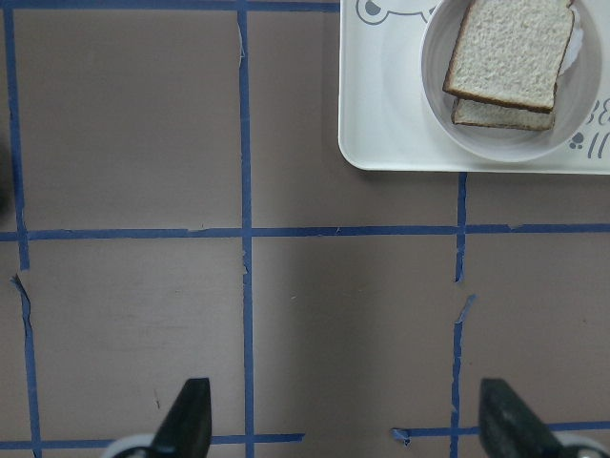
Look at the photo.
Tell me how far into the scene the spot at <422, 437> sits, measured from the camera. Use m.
about 0.518m
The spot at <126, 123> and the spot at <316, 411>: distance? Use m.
about 0.384m
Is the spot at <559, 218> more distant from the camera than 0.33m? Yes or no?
yes
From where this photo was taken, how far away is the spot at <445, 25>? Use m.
about 0.470m
